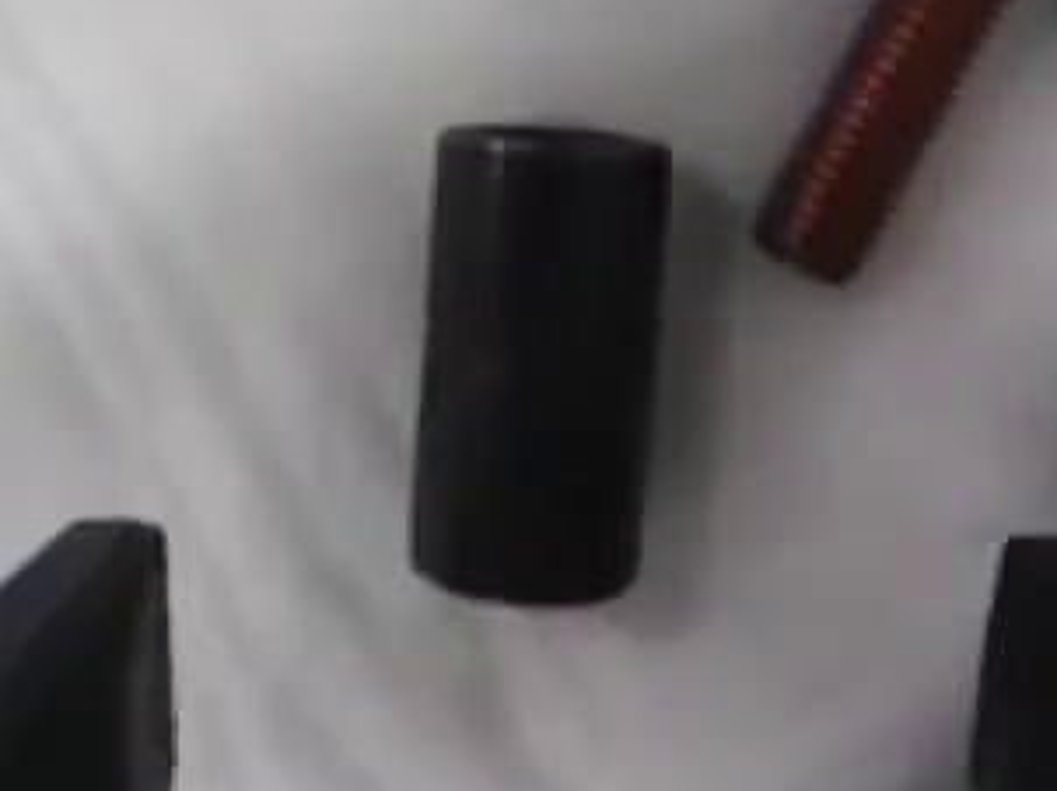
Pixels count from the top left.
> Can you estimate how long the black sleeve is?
4 centimeters
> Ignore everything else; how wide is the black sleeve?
2 centimeters
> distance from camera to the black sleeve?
13 centimeters
